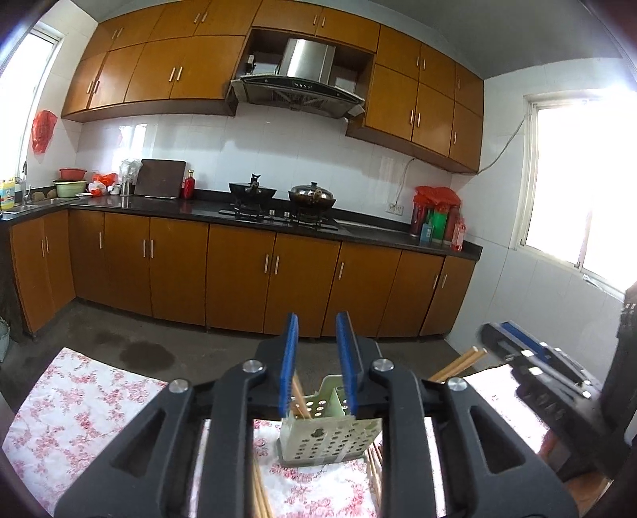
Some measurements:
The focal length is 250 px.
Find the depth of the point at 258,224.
127.7 cm from the camera.
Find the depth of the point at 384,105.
138.5 cm from the camera.
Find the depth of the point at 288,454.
23.6 cm from the camera.
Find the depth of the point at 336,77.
158.9 cm from the camera.
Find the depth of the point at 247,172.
170.5 cm from the camera.
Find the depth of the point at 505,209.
139.9 cm from the camera.
